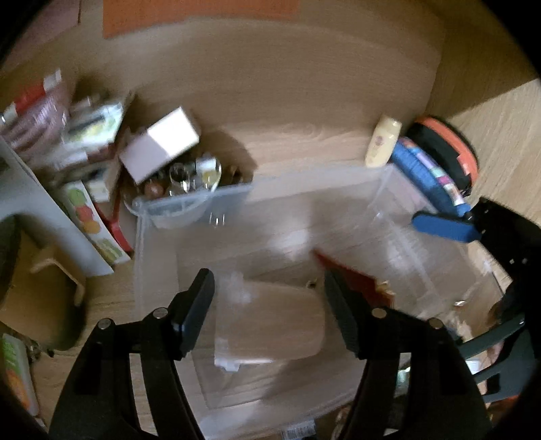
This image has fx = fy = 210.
which one closer to camera, the spot at pixel (224, 224) or the spot at pixel (217, 201)? Answer: The spot at pixel (217, 201).
Report the depth value at the spot at pixel (292, 100). A rough figure will do. Answer: Roughly 229 millimetres.
Find the distance between the spot at pixel (144, 97) and the camera. A rough figure will do. Answer: Roughly 162 millimetres.
How much distance separates the camera from the spot at pixel (201, 95)? A rough figure will do. Answer: Roughly 188 millimetres.
Estimate the camera's range to the spot at pixel (438, 294). A rough figure will do. Answer: Roughly 179 millimetres.
Along the viewing direction, how far away is the spot at pixel (187, 278)? A rough figure will do. Answer: Roughly 178 millimetres.
